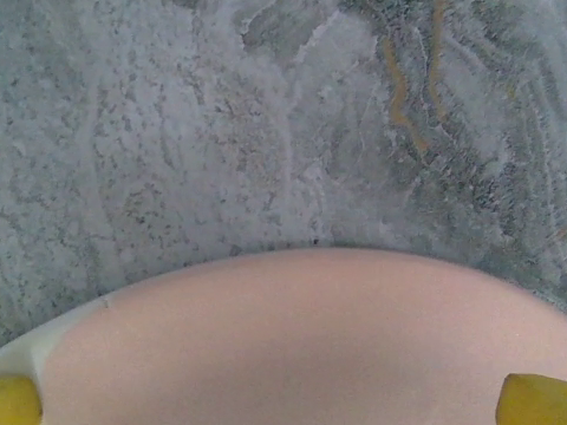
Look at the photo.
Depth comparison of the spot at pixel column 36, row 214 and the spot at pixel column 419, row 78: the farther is the spot at pixel column 419, row 78.
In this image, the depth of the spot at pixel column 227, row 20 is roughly 4in.
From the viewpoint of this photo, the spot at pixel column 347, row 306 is 4in away.
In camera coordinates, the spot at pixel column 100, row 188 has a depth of 4in.
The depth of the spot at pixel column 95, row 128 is 4in.
